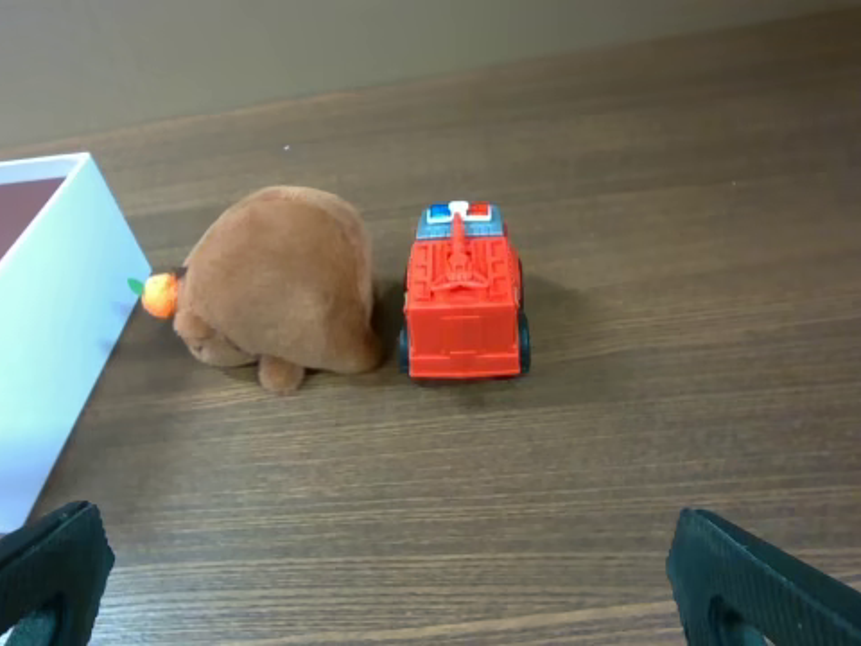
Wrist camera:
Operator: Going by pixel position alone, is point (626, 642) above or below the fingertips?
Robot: Below
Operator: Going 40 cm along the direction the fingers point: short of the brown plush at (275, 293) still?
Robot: No
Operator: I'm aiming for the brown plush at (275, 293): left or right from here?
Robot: Left
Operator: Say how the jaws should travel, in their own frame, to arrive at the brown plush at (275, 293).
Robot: Left by 0.053 m, down by 0.029 m and forward by 0.178 m
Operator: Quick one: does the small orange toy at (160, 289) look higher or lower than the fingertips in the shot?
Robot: Higher
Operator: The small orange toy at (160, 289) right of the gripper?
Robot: No
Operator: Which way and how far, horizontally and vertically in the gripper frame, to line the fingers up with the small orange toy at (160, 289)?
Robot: Left by 0.123 m and down by 0.043 m
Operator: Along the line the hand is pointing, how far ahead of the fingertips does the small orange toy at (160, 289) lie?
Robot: About 0.217 m
